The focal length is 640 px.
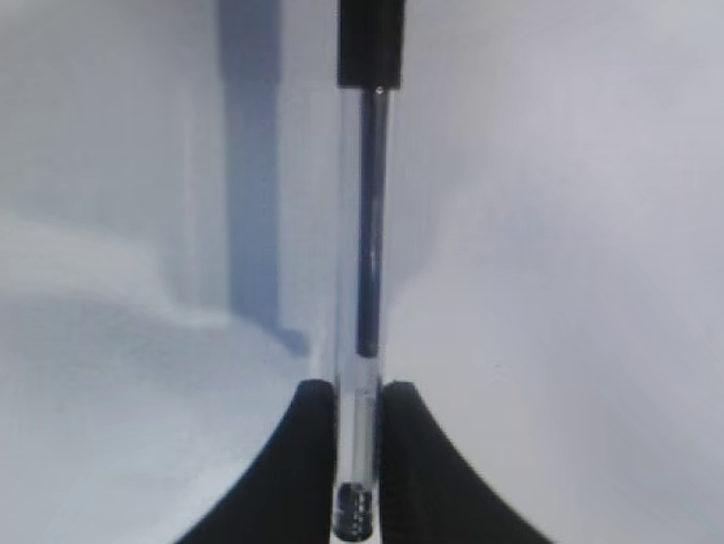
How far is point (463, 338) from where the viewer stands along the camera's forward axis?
0.516 ft

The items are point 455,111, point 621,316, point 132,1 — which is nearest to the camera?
point 132,1

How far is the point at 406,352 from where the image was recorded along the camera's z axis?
0.508 feet

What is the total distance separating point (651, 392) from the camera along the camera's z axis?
174 millimetres

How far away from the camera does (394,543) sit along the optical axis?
0.318ft

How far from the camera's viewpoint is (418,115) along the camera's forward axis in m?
0.140

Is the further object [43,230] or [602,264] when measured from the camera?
[602,264]

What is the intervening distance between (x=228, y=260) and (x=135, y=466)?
0.052 meters

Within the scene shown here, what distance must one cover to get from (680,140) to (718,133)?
0.40 inches

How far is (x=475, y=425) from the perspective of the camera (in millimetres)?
164

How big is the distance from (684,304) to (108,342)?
0.463 ft

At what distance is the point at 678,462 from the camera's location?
0.596 ft

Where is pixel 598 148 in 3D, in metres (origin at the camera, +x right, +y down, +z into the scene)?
(0.055, -0.029, 0.152)

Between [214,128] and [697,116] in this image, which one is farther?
[697,116]

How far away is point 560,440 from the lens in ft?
0.562

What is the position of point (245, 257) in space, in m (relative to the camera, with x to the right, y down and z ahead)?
(-0.026, -0.003, 0.140)

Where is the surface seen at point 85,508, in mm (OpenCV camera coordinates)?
(-63, 54, 146)

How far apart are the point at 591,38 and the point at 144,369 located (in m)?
0.124

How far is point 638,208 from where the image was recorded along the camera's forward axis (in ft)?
0.520

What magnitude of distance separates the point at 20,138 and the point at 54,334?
41 mm

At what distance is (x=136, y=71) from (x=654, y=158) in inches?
4.68

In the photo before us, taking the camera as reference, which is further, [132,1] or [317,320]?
[317,320]

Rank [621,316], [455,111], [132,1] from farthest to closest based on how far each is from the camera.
[621,316]
[455,111]
[132,1]
